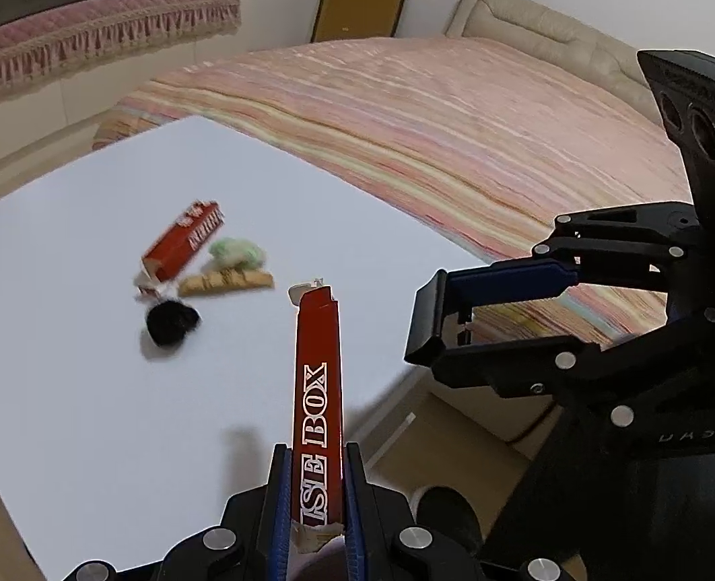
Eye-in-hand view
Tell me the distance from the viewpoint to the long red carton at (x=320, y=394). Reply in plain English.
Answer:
It's roughly 12.5 centimetres from the lens.
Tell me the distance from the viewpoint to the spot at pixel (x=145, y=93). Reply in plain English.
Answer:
It's roughly 80.1 centimetres from the lens.
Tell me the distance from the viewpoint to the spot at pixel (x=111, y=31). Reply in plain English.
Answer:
It's roughly 119.3 centimetres from the lens.
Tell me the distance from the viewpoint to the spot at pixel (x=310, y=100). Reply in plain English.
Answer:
It's roughly 75.4 centimetres from the lens.
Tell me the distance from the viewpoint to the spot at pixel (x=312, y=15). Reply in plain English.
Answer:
It's roughly 268.8 centimetres from the lens.
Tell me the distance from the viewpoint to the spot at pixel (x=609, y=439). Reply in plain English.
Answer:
It's roughly 9.9 centimetres from the lens.
